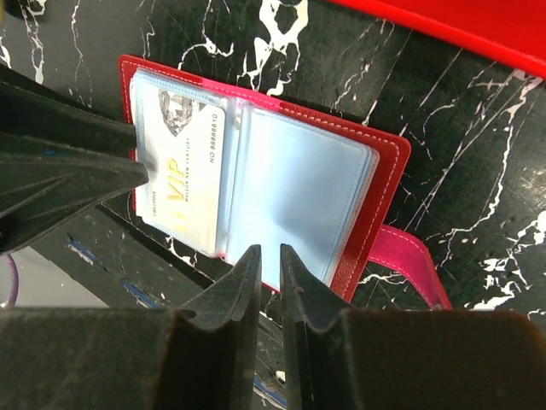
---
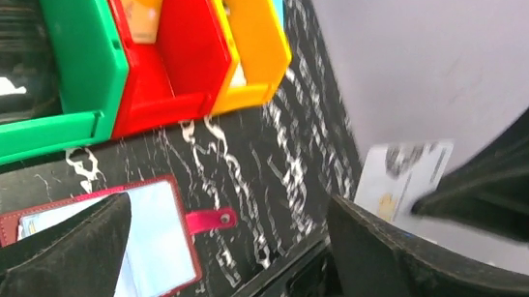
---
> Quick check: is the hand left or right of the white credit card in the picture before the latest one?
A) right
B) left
A)
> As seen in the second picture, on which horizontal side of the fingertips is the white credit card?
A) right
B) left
A)
